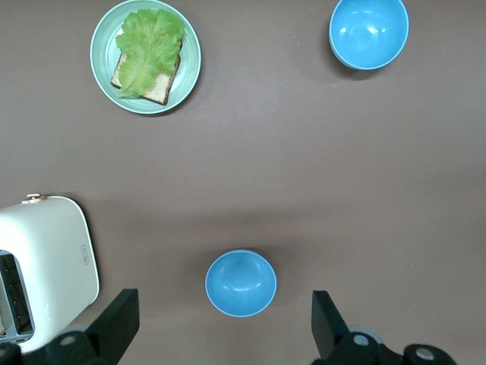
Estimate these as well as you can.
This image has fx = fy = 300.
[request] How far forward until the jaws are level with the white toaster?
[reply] 28.0 centimeters
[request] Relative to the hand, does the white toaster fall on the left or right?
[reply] left
